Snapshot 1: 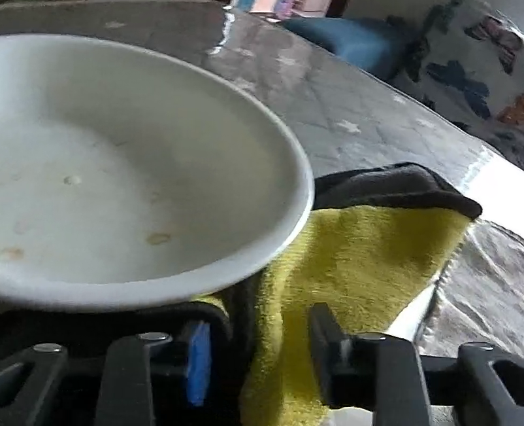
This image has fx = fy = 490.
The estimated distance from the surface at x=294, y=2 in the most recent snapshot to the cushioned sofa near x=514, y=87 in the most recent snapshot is 105.1 inches.
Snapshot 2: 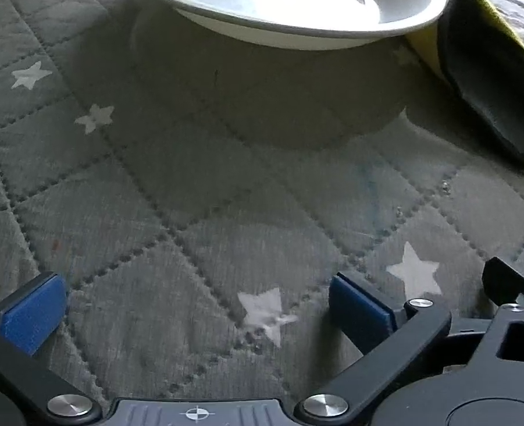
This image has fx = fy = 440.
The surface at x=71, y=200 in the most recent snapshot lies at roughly 7.0 inches from the camera.
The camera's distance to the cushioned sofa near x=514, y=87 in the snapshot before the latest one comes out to 54.9 inches.
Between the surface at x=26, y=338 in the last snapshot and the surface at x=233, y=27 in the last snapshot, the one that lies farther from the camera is the surface at x=233, y=27 in the last snapshot.
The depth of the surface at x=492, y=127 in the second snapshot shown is 8.7 inches.
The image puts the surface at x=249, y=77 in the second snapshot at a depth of 9.3 inches.
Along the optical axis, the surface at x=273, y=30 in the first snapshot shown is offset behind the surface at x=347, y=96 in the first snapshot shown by 4.7 inches.
